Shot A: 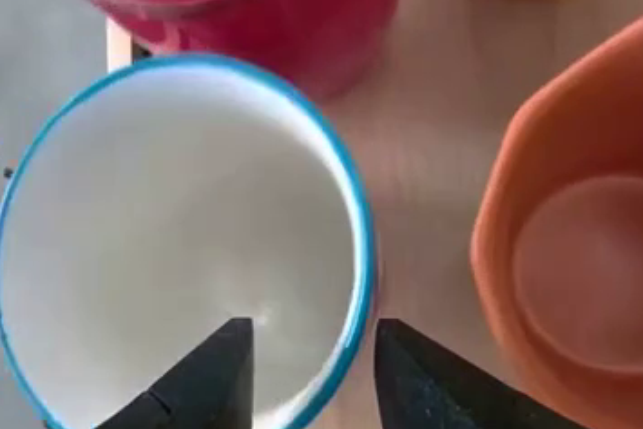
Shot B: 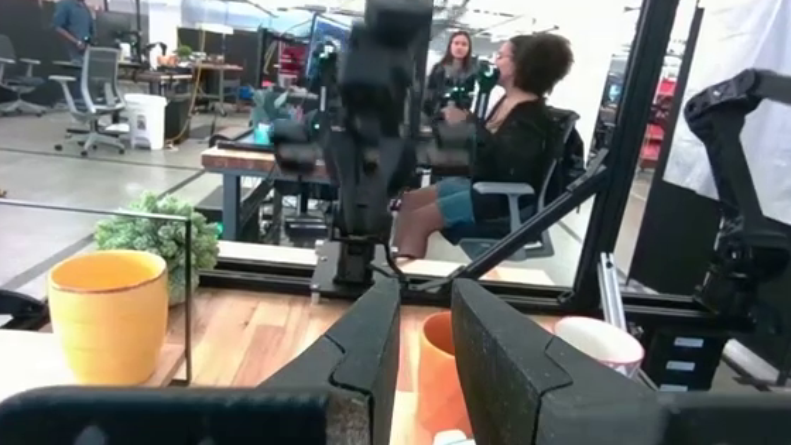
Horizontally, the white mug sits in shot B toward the right.
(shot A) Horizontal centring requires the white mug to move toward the right.
